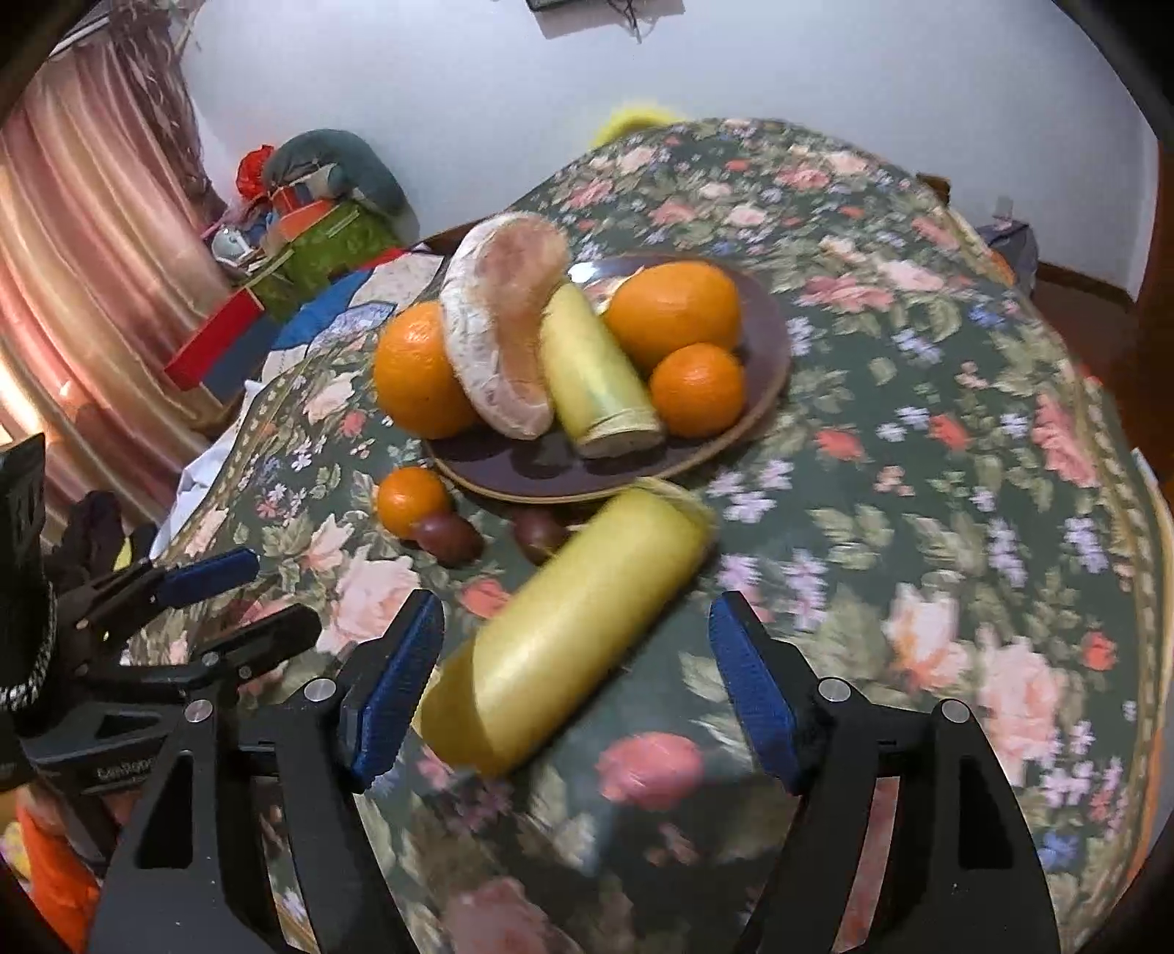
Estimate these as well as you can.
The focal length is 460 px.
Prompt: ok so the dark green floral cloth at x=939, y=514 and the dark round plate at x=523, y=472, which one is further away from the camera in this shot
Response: the dark round plate

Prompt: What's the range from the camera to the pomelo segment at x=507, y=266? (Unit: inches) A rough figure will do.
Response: 7in

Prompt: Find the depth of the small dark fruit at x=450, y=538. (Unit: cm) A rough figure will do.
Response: 18cm

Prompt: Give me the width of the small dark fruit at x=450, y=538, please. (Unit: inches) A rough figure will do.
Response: 1in

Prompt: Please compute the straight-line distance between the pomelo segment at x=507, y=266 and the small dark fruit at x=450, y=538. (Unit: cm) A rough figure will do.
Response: 11cm

